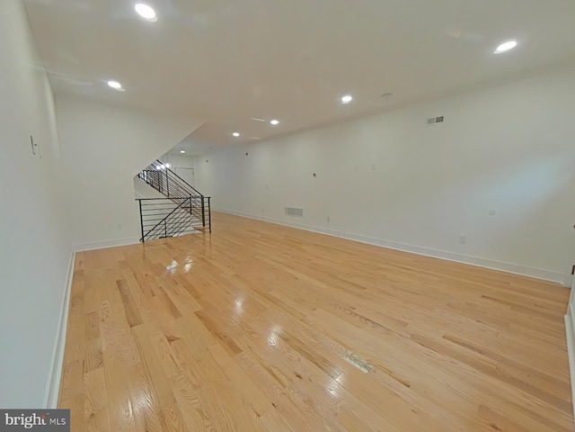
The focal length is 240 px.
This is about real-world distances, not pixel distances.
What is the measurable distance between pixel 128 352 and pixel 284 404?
1.24 m

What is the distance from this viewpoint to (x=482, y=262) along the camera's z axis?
11.5 ft

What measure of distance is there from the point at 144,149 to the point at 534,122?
6.31m

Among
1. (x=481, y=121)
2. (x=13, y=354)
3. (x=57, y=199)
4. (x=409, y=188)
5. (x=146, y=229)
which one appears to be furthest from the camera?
(x=146, y=229)

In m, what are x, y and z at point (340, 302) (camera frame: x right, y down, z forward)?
(0.55, 0.91, 2.48)

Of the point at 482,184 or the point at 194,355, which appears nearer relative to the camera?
the point at 194,355

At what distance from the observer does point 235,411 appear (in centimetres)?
130

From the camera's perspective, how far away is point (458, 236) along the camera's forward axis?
3727mm

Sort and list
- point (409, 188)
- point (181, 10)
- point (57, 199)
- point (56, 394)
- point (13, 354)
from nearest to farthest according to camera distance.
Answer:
1. point (13, 354)
2. point (56, 394)
3. point (181, 10)
4. point (57, 199)
5. point (409, 188)

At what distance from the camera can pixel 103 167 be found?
4.36 meters

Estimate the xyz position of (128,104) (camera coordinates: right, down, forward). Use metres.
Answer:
(-2.86, -2.00, 4.24)

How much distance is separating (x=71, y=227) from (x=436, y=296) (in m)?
5.67

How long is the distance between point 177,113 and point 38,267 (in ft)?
13.6

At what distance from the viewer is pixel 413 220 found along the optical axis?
423 cm

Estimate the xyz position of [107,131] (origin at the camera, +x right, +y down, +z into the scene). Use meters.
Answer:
(-3.33, -1.56, 4.35)

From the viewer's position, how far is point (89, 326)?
2.05 m

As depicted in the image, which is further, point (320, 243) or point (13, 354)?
point (320, 243)

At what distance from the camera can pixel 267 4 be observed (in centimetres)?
186

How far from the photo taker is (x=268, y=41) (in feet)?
7.72

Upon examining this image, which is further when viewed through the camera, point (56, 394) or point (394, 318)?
point (394, 318)

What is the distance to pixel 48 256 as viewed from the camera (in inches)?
72.4

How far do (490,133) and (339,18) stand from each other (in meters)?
2.83

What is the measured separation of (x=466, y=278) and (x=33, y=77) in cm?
523
